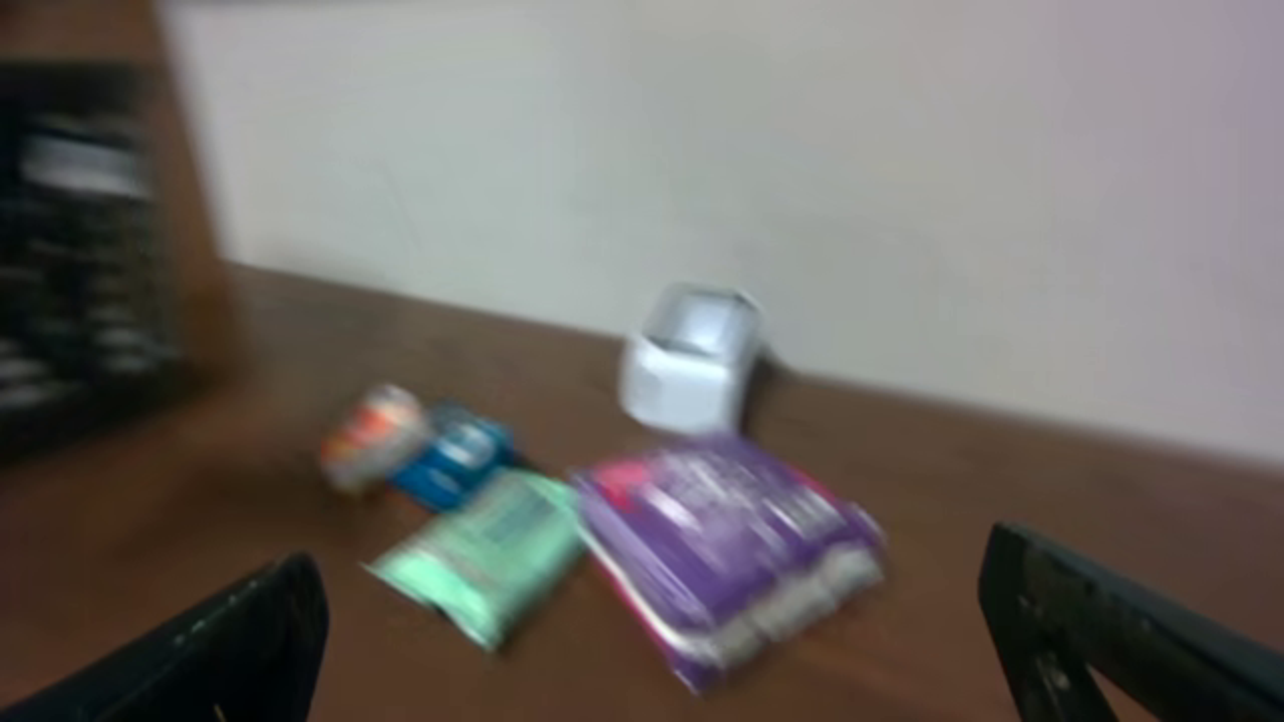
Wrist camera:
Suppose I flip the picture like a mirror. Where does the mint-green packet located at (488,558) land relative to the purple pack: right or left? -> right
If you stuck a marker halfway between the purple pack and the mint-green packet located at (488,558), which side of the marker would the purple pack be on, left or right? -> right
